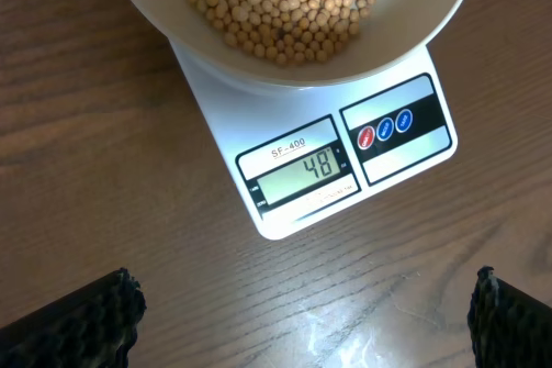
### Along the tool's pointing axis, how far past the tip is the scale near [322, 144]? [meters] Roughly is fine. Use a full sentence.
The approach depth from the fingertips to the scale near [322, 144] is about 0.15 m.

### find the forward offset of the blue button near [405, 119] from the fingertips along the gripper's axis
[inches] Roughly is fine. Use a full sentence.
The forward offset of the blue button near [405, 119] from the gripper's fingertips along the gripper's axis is 6 in.

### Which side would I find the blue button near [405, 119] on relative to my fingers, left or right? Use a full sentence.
With the gripper as reference, the blue button near [405, 119] sits to the right.

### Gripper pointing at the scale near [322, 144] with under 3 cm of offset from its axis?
yes

